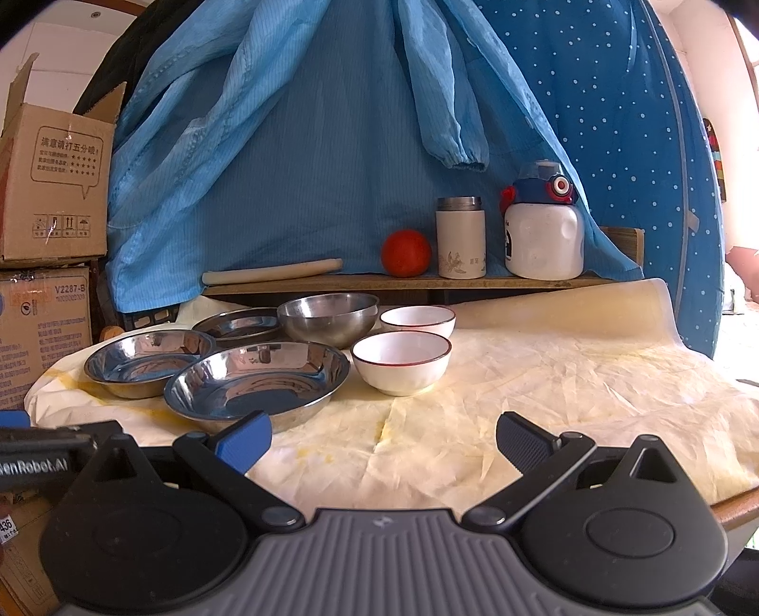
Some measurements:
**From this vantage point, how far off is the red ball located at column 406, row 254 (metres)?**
0.480 meters

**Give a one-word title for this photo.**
Bowls

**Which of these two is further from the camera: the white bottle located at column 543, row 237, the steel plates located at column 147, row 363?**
the white bottle

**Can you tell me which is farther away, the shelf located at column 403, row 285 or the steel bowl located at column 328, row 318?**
the shelf

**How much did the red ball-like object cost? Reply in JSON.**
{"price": null, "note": "can't tell from the photo"}

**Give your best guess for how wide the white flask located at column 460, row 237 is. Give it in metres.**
0.068 meters

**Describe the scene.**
A gripper faces a table covered with a wrinkled cream sheet, where shiny metal bowls and white bowls with dark red rims are grouped. Behind them, a wooden ledge holds a pale rod, a round red object and two drink containers in front of blue cloth. Cardboard boxes are stacked on the left.

